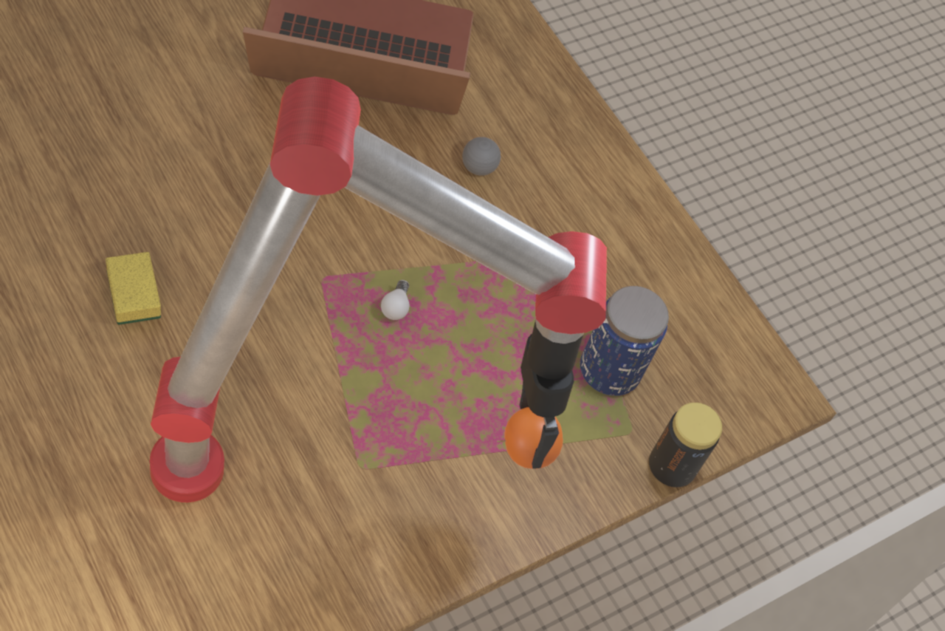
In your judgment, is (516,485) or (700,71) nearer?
(516,485)

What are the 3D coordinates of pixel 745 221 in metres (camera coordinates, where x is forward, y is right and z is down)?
(3.298, 0.622, -0.215)

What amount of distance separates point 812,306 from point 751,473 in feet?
1.520

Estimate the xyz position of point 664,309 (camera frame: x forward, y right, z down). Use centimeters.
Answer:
(188.6, 25.0, -0.8)

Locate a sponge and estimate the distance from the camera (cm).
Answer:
[133,288], 191.4 cm

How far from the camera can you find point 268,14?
2.234m

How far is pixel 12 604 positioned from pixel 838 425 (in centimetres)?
188.2

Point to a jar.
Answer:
[685,445]

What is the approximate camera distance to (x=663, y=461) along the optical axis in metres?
1.886

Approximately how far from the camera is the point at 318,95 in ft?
4.051

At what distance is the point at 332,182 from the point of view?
49.04 inches

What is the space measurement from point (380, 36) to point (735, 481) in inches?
48.53

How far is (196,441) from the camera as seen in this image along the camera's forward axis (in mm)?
1672

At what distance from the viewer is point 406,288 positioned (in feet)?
6.543

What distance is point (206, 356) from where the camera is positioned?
153.3cm

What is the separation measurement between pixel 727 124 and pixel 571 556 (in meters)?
1.204

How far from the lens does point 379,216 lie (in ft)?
6.828

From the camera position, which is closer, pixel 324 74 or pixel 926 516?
pixel 926 516

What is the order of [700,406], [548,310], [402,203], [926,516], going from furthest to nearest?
[700,406]
[926,516]
[548,310]
[402,203]
